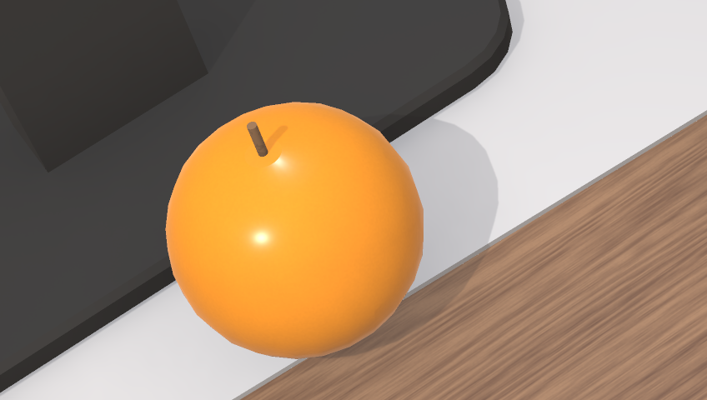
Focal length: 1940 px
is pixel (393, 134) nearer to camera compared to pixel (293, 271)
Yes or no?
No.
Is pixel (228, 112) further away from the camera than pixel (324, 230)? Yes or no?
Yes.
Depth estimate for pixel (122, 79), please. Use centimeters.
It's about 55.2 cm away.
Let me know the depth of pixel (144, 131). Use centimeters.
Depth: 55.9 cm.
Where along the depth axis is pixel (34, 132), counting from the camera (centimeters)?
Around 54.6 cm.
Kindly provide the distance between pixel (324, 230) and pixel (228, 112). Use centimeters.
Approximately 10.3 cm.
